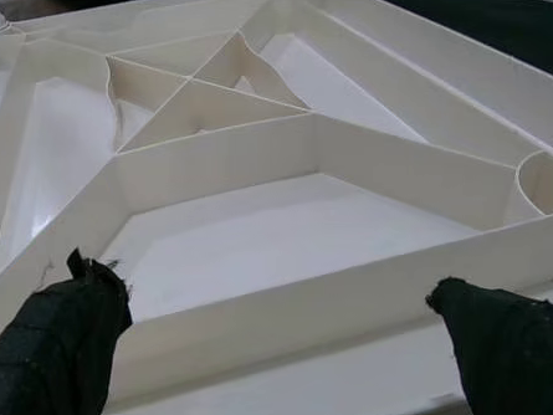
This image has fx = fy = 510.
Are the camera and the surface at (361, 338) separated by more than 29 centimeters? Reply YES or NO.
NO
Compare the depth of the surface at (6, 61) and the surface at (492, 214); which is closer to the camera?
the surface at (492, 214)
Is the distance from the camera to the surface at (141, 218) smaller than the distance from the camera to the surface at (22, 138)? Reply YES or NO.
YES
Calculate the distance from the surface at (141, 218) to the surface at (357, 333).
11.7 centimeters
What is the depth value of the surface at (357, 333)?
15.5 centimeters
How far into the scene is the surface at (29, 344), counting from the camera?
6.5 centimeters
